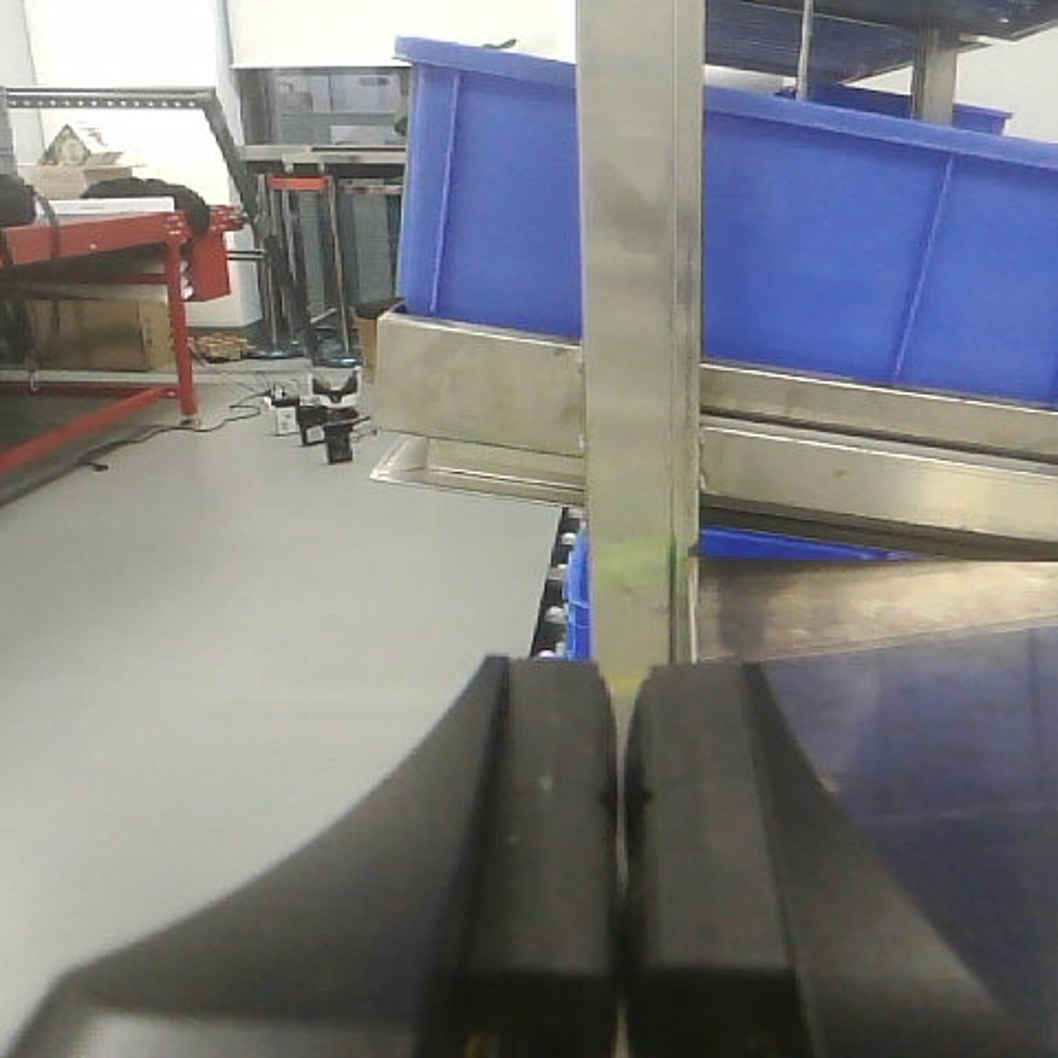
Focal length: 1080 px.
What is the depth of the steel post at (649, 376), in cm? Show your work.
True size ~ 6.2 cm
Edges: (585, 376), (697, 376)
Apparent size = 697 - 585 = 112 px
Distance from the camera = focal length * true size / apparent size = 1080 * 6.2 / 112 = 59.8 cm
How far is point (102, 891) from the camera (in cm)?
151.5
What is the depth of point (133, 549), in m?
2.797
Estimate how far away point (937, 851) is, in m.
0.344
